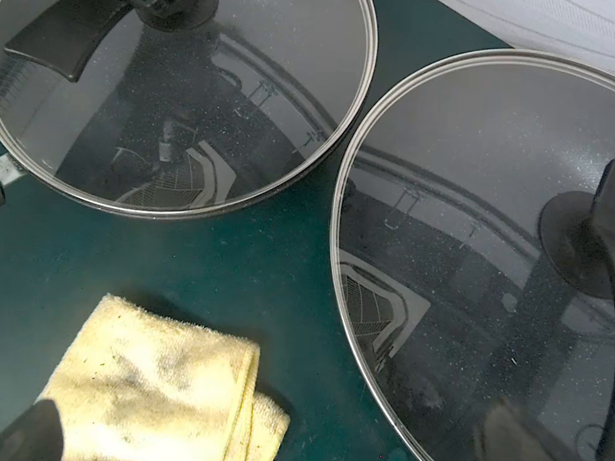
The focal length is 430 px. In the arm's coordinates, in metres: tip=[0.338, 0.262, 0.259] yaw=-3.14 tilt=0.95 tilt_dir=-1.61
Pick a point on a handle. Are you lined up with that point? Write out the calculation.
Handle: pixel (65, 39)
Where the gripper would land if lowered vertically: (246, 426)
Error right in the image ≈ -0.105 m
Error up in the image ≈ 0.173 m
Image right, in the arm's axes = (cos(yaw), sin(yaw)) = (cos(-3.14), sin(-3.14)) = (-1.000, -0.002)
Image up, in the arm's axes = (-sin(yaw), cos(yaw)) = (0.002, -1.000)
Move = error right * image right + error up * image up = -0.105 * (-1.000, -0.002) + 0.173 * (0.002, -1.000) = (0.105, -0.173) m
Target = tip + move = (0.338, 0.262) + (0.105, -0.173) = (0.443, 0.089) m
Distance to move = sqrt(0.105^2 + (-0.173)^2) = 0.202 m
Lined up (within 0.02 m)? 0.202 >= 0.02, so no
